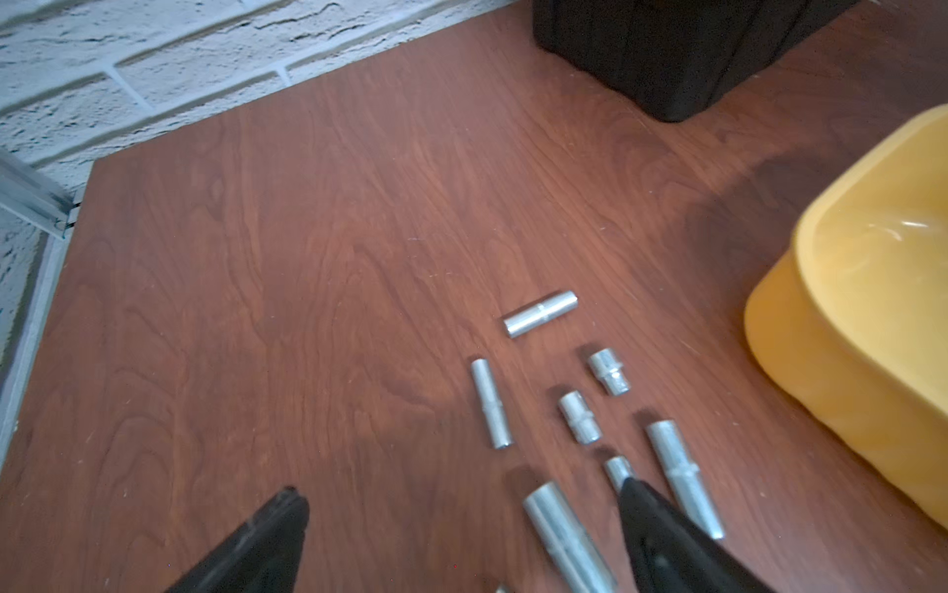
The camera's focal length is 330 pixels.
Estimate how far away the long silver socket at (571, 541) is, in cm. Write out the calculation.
Real span ~ 1.9 cm
Opposite edges: (550, 555), (587, 532)
Span in pixels = sqrt((587 - 550)**2 + (555 - 532)**2) = 44 px
Depth = focal length * real span / span in pixels = 330 * 1.9 / 44 = 14.2 cm
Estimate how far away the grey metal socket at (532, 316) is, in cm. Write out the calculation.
Real span ~ 4.8 cm
Opposite edges: (506, 329), (577, 297)
Span in pixels = sqrt((577 - 506)**2 + (329 - 297)**2) = 78 px
Depth = focal length * real span / span in pixels = 330 * 4.8 / 78 = 20.3 cm
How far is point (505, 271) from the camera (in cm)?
23.2
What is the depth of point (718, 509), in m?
0.157
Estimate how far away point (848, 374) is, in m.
0.133
